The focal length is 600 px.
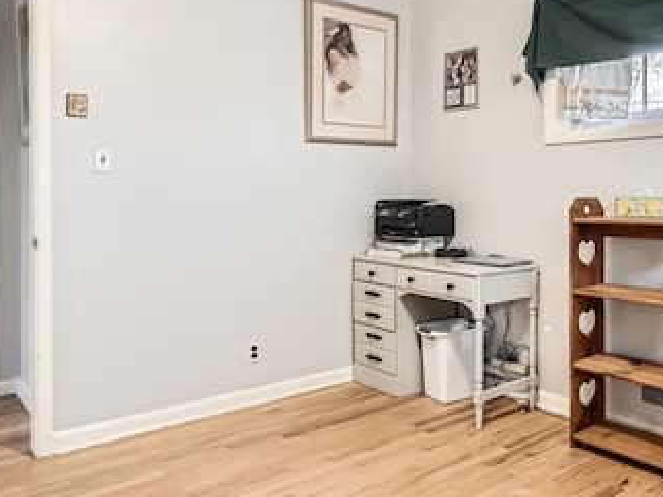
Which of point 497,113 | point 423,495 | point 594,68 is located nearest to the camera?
point 423,495

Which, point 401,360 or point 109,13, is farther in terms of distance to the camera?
point 401,360

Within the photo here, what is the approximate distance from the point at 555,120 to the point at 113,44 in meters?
2.23

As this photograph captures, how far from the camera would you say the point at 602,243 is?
2.81m

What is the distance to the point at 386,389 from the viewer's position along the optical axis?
11.5ft

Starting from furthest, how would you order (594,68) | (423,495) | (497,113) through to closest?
(497,113) → (594,68) → (423,495)

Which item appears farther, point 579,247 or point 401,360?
point 401,360

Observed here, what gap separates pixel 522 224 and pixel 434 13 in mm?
1513

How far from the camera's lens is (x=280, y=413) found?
3.30 meters

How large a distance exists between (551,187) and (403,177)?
1.14 m

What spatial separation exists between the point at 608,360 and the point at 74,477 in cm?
236

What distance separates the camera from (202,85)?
10.4 ft

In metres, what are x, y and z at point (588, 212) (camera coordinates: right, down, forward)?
(1.24, -0.17, 2.74)

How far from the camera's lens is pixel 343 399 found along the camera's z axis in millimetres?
3478

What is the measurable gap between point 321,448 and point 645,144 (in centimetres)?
206

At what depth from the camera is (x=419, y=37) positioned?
381 cm

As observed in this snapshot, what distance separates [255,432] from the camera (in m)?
3.07

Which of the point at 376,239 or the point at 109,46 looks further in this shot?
the point at 376,239

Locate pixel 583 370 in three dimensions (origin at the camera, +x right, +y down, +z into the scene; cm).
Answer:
(116, 55, 267)

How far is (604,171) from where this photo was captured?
2.79 meters

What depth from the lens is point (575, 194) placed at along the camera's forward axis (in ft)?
9.61

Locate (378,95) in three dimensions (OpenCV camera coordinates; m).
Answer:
(0.32, -1.00, 3.77)

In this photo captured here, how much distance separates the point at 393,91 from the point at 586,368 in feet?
6.95
